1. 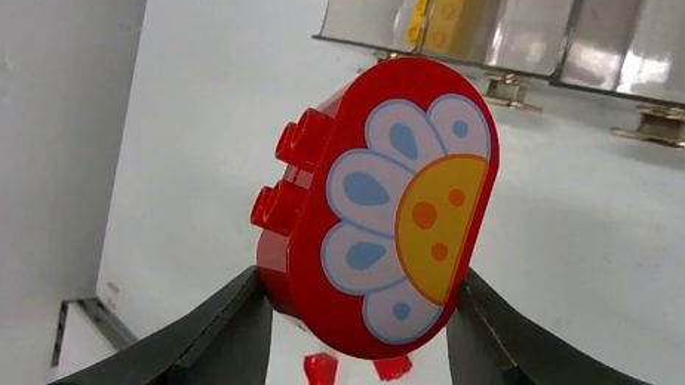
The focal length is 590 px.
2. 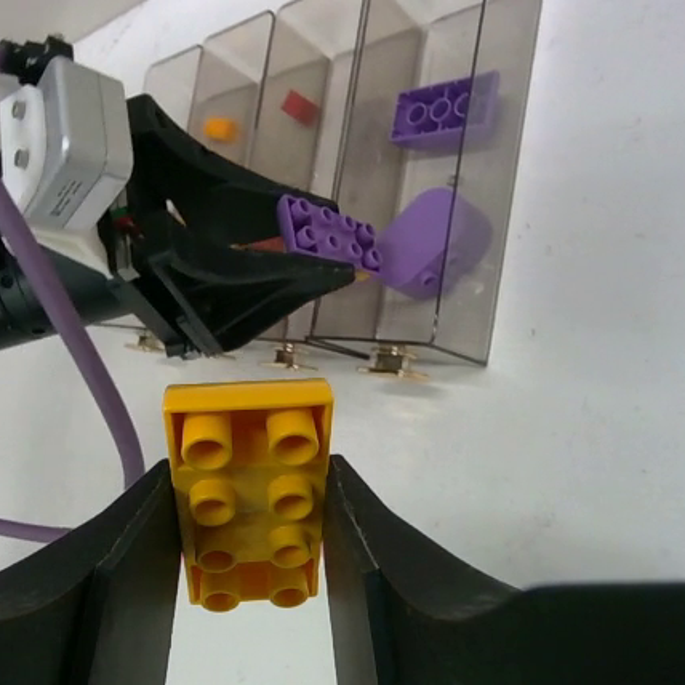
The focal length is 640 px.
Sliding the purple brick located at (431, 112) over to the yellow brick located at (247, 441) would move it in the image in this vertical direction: down.
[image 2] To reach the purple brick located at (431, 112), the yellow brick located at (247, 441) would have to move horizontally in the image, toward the right.
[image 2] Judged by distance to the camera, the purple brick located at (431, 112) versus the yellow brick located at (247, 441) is farther.
